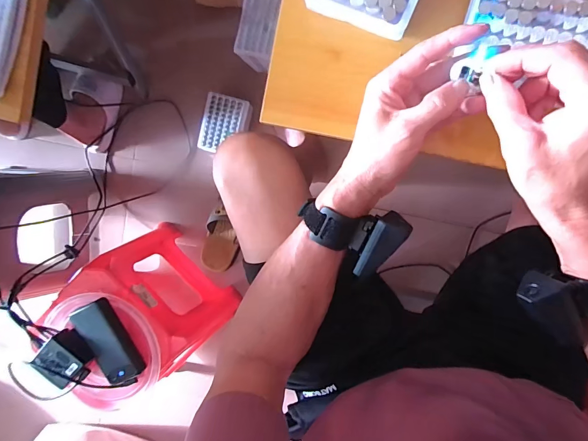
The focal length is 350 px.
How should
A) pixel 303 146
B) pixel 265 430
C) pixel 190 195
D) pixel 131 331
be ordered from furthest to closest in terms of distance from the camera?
pixel 190 195, pixel 303 146, pixel 131 331, pixel 265 430

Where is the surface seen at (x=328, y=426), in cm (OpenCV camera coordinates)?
(3.2, 19.2, 32.9)

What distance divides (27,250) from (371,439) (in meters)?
0.723

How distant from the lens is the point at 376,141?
291mm

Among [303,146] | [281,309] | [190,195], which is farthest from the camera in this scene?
[190,195]

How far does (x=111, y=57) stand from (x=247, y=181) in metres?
0.670

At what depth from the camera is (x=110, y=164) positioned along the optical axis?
887mm

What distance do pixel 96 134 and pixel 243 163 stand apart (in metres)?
0.639

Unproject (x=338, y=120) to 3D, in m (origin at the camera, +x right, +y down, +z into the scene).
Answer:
(0.046, -0.102, 0.359)

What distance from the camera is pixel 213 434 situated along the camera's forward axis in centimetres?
27.9

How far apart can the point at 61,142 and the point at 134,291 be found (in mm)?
585

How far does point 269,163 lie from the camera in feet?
1.242

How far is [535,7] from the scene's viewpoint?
0.943ft

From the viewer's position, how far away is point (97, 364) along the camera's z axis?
0.618 m

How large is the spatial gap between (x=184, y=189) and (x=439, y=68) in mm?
745

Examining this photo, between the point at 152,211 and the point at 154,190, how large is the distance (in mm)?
53

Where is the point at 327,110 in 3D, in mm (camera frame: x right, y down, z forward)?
(35, -112, 358)

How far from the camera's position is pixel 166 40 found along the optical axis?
0.772 metres

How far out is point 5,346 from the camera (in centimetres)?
90.1

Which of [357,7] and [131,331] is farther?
[131,331]

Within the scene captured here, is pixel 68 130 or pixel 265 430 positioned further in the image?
pixel 68 130

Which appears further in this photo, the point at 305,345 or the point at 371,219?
the point at 305,345

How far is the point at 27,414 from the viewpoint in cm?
102.9
